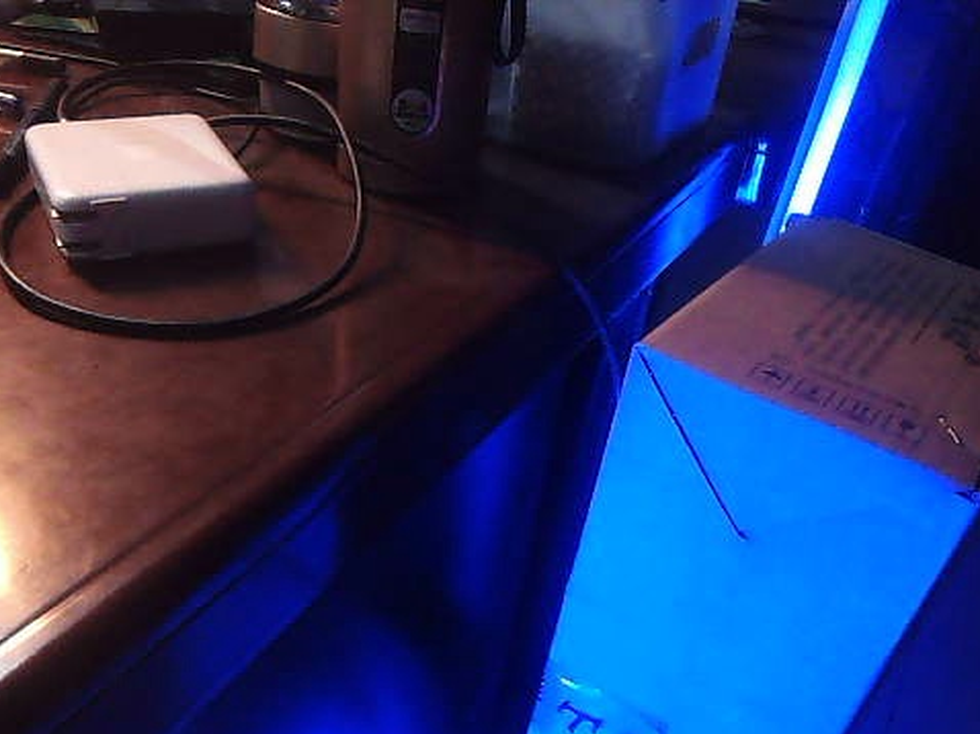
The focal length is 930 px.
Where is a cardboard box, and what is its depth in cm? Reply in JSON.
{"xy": [808, 425], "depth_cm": 29.0}
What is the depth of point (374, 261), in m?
0.405
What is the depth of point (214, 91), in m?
0.552
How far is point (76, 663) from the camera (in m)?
0.231
